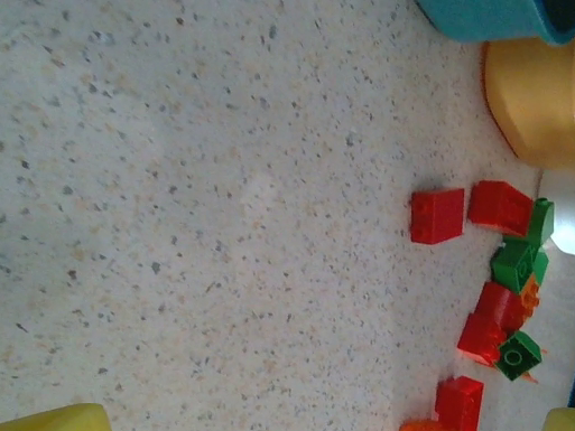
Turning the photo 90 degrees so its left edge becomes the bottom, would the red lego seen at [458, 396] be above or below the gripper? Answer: above
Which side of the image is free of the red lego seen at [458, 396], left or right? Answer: left
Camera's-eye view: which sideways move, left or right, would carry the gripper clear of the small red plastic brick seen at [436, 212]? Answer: left
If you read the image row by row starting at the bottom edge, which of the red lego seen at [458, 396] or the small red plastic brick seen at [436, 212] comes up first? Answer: the red lego
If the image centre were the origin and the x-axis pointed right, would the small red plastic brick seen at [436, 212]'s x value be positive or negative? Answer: positive
